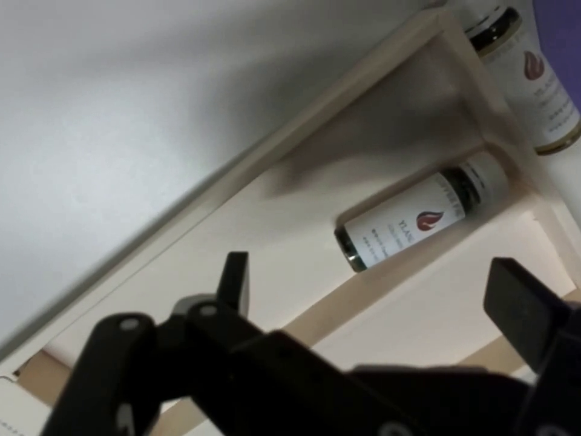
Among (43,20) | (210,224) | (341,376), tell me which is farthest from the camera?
(210,224)

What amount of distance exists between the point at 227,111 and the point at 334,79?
0.162ft

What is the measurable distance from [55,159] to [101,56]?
0.169 ft

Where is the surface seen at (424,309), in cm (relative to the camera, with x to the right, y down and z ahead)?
(7.3, 5.0, 24.4)

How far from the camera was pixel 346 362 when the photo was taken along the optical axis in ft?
0.839

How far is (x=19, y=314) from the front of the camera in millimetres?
230

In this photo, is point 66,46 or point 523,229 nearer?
point 66,46

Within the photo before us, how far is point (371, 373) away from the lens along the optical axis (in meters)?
0.096

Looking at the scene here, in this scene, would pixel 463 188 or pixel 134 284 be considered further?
pixel 134 284

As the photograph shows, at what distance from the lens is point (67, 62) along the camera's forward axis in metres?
0.184

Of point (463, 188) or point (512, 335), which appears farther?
point (463, 188)

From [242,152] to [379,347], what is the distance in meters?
0.135

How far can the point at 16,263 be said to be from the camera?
219mm

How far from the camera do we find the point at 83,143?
19.8cm

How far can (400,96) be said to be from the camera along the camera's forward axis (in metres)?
0.200

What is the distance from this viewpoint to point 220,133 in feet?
0.659

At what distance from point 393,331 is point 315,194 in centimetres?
9.4

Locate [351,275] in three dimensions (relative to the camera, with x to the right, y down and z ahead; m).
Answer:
(0.032, 0.030, 0.235)

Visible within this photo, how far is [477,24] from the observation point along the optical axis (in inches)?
6.72

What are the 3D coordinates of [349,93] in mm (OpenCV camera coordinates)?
(26, -55, 196)

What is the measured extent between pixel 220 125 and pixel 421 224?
10.0 centimetres

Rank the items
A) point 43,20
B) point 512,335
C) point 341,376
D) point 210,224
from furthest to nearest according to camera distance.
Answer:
point 210,224 → point 43,20 → point 512,335 → point 341,376

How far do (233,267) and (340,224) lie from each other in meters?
0.092
